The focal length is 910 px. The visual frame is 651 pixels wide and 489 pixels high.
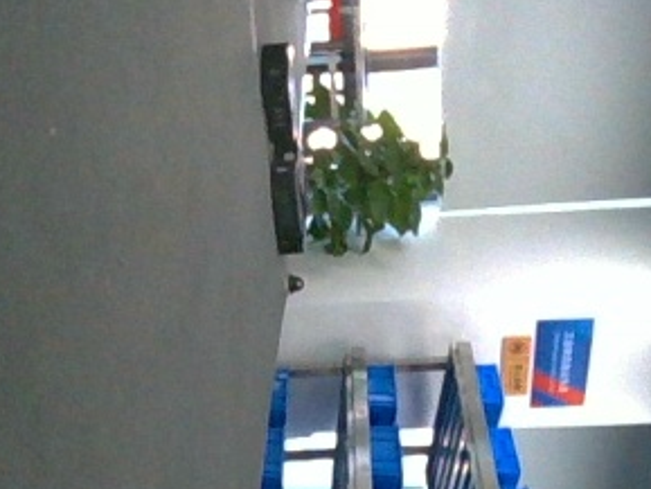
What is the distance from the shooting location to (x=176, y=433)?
0.64 metres

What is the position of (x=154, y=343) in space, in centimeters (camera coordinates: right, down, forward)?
(-11.4, 6.6, 59.9)

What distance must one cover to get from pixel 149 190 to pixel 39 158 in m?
0.21

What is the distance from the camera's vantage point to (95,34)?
0.52 metres

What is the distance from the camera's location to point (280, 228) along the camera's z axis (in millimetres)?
1425

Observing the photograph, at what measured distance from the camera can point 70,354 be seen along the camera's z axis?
0.42m

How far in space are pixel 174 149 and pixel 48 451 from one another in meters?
0.36

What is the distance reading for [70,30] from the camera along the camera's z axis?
47.1 cm

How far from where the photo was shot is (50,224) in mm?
415

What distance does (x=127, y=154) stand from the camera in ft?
1.85

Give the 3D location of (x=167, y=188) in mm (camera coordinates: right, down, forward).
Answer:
(-116, -40, 678)

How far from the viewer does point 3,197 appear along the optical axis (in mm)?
360

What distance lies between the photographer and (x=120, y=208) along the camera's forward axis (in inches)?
21.27

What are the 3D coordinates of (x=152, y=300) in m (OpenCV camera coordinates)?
(-0.115, 0.038, 0.602)
